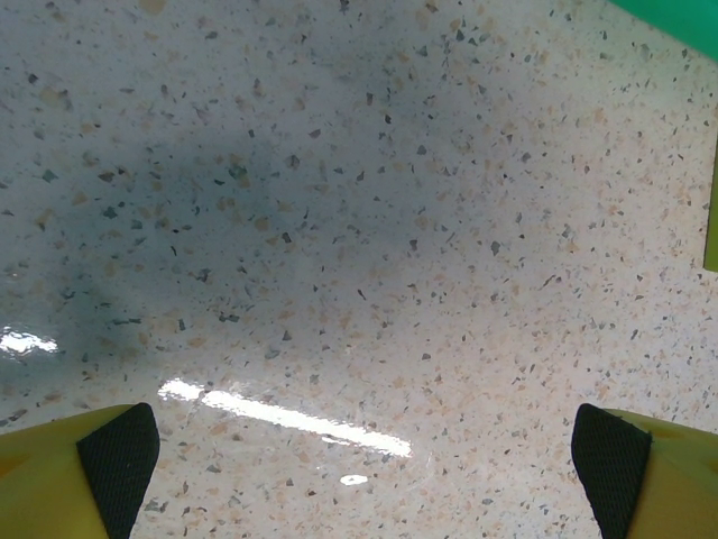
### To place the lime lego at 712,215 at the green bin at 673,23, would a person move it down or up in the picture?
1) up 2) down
1) up

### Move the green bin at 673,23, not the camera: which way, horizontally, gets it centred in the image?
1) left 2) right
1) left

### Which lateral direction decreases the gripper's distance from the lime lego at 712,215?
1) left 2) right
2) right

